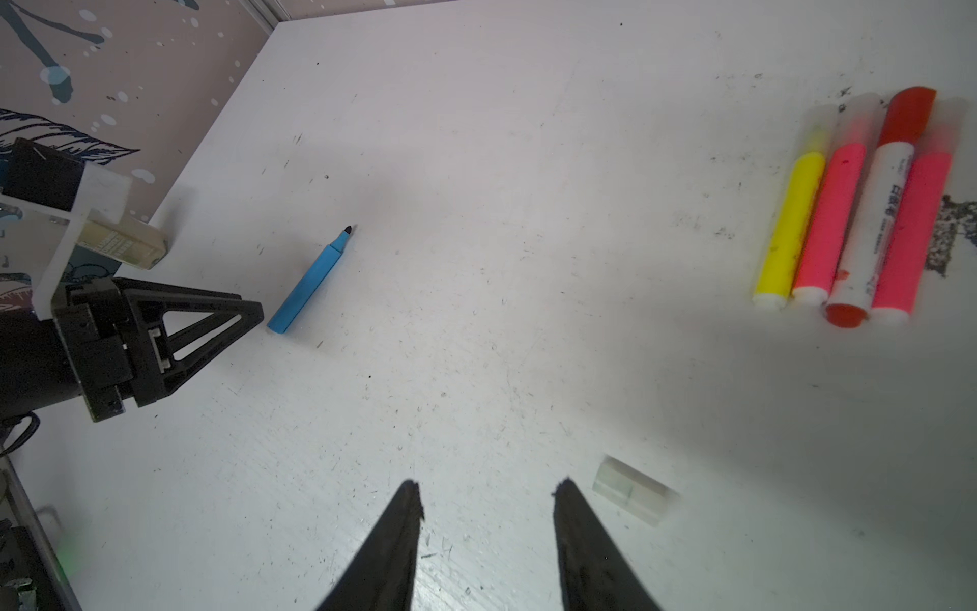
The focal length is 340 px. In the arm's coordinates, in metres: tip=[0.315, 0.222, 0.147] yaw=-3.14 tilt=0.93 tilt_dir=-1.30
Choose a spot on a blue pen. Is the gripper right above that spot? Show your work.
Blue pen: pixel (331, 255)
Spot straight below the gripper: (557, 477)
Error right in the picture ≈ -0.203 m
Error up in the picture ≈ 0.181 m
Picture right, in the arm's axes = (cos(yaw), sin(yaw)) = (cos(-3.14), sin(-3.14)) = (-1.000, -0.002)
Picture up, in the arm's axes = (-sin(yaw), cos(yaw)) = (0.002, -1.000)
Move = error right · picture right + error up · picture up = -0.203 · (-1.000, -0.002) + 0.181 · (0.002, -1.000) = (0.203, -0.181) m
Goal = tip + move = (0.315, 0.222) + (0.203, -0.181) = (0.518, 0.041) m
Distance to move = √(0.203² + (-0.181)²) = 0.272 m
Lined up (within 0.02 m)? 0.272 ≥ 0.02, so no
